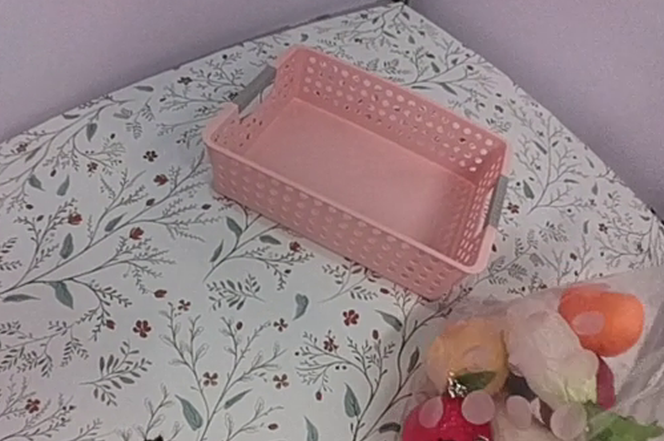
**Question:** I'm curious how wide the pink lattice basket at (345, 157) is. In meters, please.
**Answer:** 0.296 meters

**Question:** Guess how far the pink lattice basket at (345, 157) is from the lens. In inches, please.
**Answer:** Estimated at 21.3 inches.

